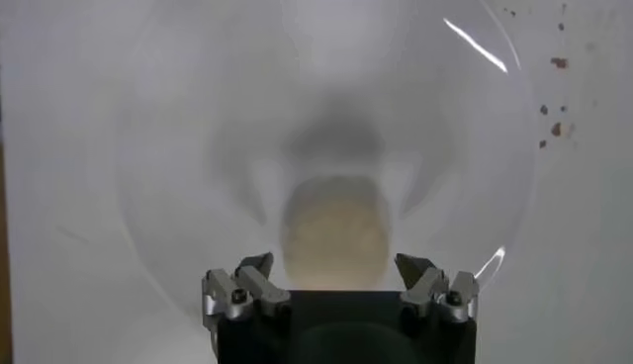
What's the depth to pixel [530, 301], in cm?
28 cm.
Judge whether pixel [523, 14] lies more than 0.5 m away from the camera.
Nope.
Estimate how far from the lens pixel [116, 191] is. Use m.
0.24 m.
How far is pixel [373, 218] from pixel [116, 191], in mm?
197 mm.
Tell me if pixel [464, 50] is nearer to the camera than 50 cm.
Yep.
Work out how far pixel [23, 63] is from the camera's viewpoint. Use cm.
23 cm.
